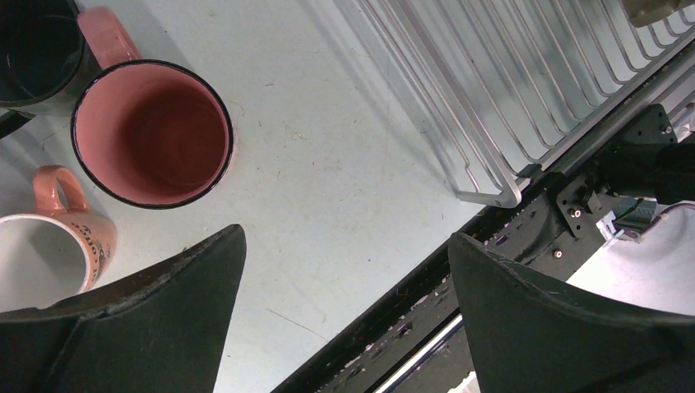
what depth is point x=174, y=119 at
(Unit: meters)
roughly 0.310 meters

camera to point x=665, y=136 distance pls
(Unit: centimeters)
roughly 45.3 centimeters

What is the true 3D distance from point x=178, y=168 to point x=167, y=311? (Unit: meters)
roughly 0.256 meters

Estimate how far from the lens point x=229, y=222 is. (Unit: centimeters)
roughly 33.4 centimeters

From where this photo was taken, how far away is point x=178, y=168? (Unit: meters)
roughly 0.314 meters

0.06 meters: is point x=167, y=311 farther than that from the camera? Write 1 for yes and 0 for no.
1

